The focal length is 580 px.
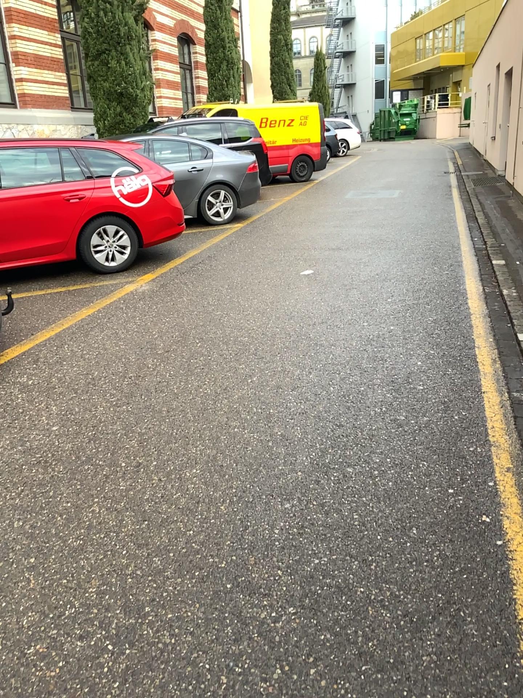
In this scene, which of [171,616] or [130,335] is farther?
[130,335]

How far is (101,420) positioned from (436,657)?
2.12 m

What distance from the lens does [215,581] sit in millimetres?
2053

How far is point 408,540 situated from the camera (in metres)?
2.21

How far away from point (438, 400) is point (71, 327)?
3.00 m

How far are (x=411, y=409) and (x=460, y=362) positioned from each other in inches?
29.7

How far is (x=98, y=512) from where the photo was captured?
7.99 feet

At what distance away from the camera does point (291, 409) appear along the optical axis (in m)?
3.27

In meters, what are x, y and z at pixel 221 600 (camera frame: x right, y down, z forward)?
(-0.13, 0.88, 1.97)

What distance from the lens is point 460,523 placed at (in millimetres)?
2287

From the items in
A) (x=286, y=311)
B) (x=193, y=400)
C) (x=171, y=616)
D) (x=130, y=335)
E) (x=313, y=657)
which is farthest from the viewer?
(x=286, y=311)

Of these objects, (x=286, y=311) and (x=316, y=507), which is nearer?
(x=316, y=507)

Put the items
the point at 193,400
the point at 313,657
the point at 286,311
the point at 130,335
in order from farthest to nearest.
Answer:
the point at 286,311 → the point at 130,335 → the point at 193,400 → the point at 313,657

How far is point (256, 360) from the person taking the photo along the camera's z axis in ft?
13.0

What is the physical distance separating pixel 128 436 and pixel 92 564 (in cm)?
95

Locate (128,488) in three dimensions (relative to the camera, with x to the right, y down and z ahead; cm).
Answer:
(-59, 66, 259)

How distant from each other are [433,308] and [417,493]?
2500 millimetres

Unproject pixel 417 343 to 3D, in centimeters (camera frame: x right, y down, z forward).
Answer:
(110, 2, 406)

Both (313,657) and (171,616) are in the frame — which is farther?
(171,616)

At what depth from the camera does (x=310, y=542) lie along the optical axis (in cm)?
222

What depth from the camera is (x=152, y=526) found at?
7.68 feet

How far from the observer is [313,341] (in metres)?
4.24

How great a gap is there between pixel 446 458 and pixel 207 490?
1.13 meters
